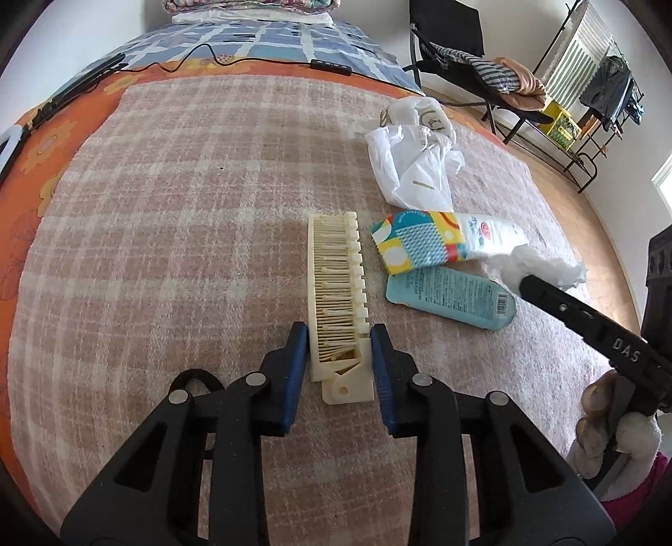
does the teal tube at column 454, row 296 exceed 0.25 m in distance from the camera No.
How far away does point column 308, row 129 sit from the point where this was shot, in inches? I'd say 8.2 in.
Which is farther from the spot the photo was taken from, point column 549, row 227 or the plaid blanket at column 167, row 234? That's point column 549, row 227.
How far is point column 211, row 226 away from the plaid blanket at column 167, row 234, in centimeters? Just about 2.8 cm.
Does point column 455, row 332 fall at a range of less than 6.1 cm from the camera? No.
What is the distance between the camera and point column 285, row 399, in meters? 0.070 m or so.
